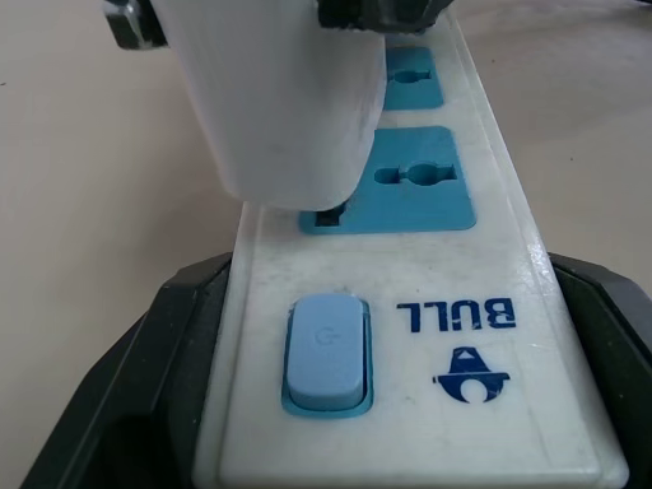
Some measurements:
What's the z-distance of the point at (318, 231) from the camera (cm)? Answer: 9.2 cm
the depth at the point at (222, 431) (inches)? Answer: 2.7 in
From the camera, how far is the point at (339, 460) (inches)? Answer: 2.5 in
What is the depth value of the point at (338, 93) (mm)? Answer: 68 mm
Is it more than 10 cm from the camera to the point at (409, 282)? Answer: no
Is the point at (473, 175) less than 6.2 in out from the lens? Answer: yes
